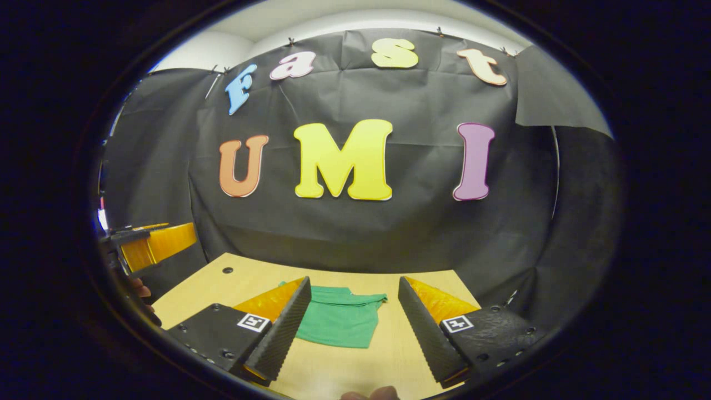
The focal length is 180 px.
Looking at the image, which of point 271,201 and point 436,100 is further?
point 271,201

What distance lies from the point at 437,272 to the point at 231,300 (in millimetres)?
611

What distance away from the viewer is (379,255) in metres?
0.530

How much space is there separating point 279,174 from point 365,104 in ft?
1.096

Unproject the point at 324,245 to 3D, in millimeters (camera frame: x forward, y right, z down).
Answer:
(544, -83, 97)

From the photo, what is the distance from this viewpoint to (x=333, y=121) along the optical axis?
0.438 metres

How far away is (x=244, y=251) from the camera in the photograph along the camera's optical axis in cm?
60.4

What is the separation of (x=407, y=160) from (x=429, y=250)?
300 mm

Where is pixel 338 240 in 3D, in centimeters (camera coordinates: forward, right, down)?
(53.4, -4.0, 7.8)

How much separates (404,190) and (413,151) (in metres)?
0.119

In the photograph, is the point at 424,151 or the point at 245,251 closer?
the point at 424,151

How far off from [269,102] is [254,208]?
1.326 feet

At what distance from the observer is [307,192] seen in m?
0.500

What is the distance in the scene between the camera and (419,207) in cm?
46.9

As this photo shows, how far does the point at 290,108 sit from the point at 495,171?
0.649m

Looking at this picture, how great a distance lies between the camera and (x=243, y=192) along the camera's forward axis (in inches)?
20.97

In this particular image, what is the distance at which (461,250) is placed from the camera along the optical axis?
49.0 cm

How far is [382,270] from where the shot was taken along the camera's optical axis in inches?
21.36

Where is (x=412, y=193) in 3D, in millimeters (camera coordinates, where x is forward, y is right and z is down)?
(460, 161, -73)

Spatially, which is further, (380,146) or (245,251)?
(245,251)

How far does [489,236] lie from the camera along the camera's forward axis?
46.2 centimetres
